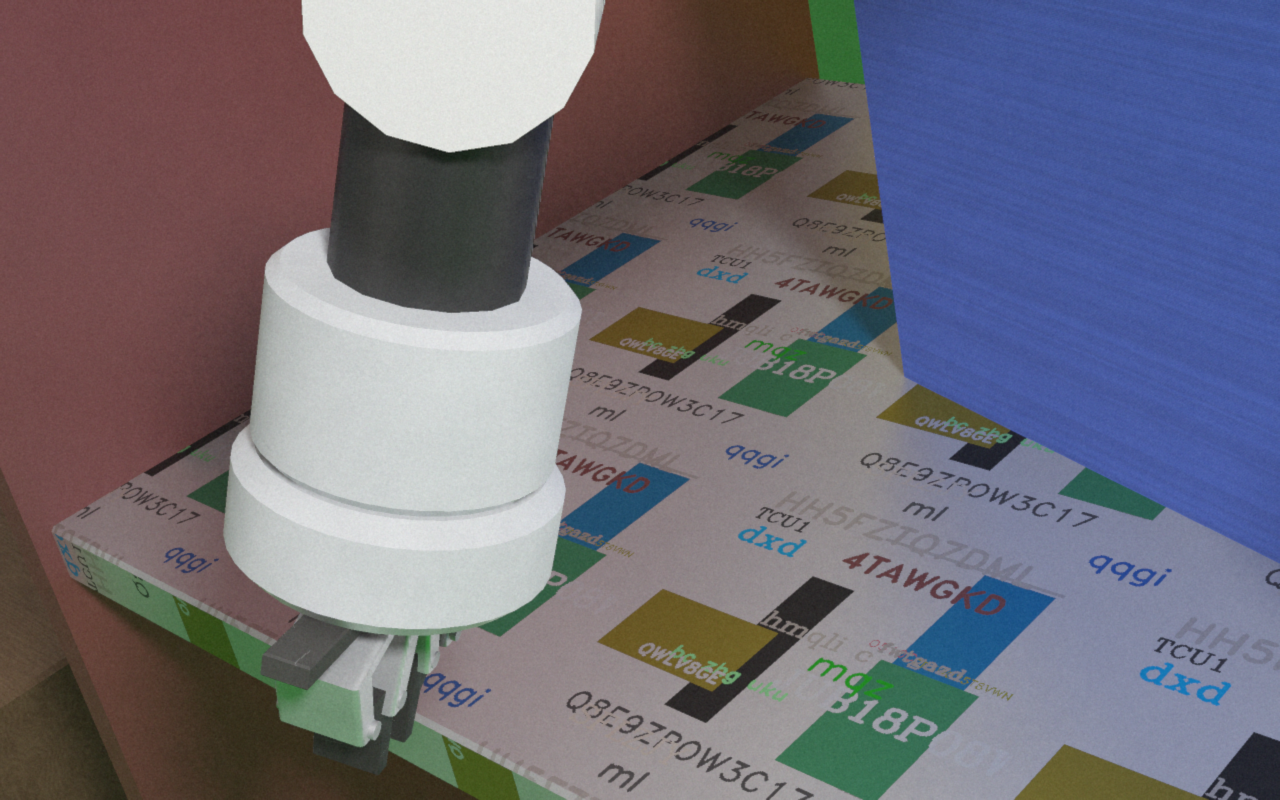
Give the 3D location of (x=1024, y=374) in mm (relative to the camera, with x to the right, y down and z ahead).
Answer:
(156, -10, 720)

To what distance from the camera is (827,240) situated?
0.939 meters

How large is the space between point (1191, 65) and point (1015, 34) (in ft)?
0.272

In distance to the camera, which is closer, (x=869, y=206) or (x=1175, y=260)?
(x=1175, y=260)

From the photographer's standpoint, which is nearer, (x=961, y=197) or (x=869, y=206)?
(x=961, y=197)

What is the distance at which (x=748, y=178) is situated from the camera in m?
1.032

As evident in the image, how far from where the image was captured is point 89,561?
0.812 m

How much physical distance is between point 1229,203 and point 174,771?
1.960 feet

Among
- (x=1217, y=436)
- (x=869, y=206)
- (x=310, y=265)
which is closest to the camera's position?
(x=310, y=265)

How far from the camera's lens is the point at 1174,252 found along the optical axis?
0.615 metres

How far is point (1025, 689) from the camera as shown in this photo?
601 mm

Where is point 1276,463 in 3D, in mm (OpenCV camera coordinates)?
(220, 22, 614)

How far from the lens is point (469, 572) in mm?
394

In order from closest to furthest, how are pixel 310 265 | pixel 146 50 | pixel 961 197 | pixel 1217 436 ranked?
1. pixel 310 265
2. pixel 1217 436
3. pixel 961 197
4. pixel 146 50

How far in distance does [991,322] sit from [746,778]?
0.234 m

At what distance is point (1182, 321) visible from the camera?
2.053ft

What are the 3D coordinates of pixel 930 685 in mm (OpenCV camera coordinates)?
(100, 98, 613)

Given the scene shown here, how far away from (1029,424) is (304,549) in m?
0.415

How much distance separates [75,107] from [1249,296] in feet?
1.657

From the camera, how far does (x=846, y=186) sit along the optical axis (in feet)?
3.266

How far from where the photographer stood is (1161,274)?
0.625m

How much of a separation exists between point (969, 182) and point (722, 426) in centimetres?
16.3
